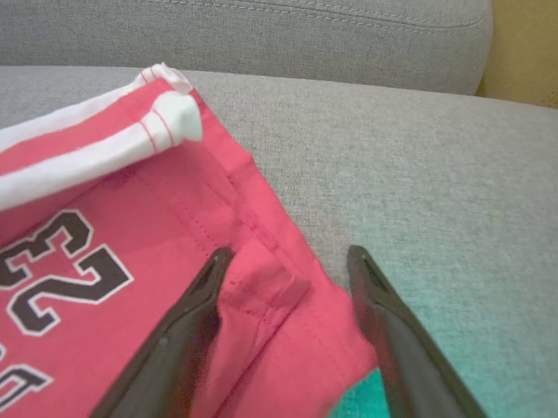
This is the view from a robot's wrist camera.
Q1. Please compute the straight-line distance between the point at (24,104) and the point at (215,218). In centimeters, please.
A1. About 11 cm, straight-line.

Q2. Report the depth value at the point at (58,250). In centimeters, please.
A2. I'd estimate 9 cm.

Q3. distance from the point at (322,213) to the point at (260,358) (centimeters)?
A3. Around 6 cm.

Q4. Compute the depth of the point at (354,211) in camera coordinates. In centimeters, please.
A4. Roughly 11 cm from the viewpoint.

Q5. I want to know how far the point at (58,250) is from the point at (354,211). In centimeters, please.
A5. ~10 cm

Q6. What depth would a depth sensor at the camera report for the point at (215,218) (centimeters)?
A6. 10 cm from the camera.

